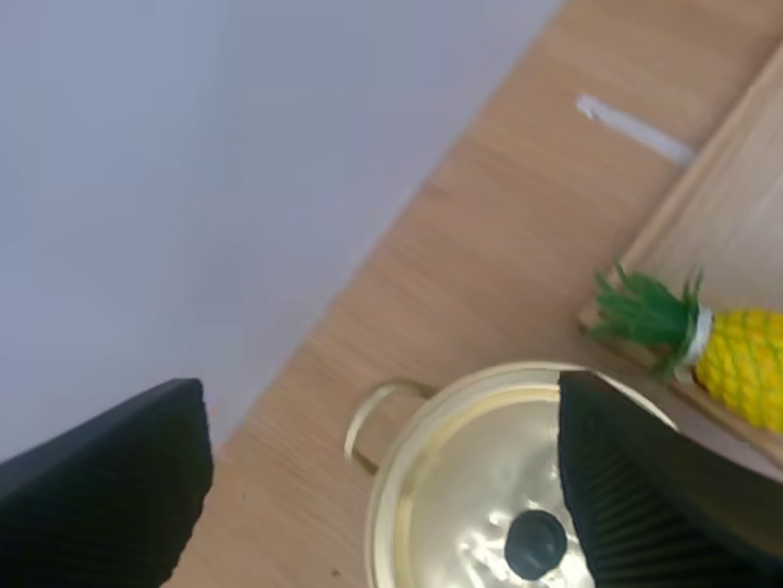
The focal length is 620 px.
Q: Determine the physical width of the black knob at column 534, row 542.
A: That'd be about 2.5 centimetres.
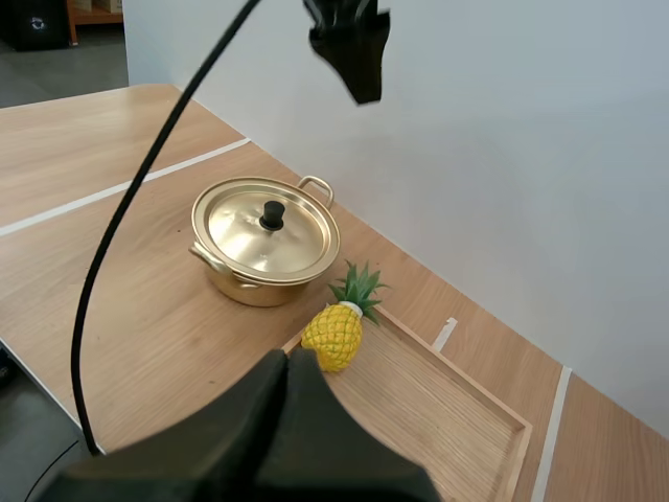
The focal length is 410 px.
Q: Determine the physical width of the gold pot at column 268, row 237.
A: That'd be about 16.3 centimetres.
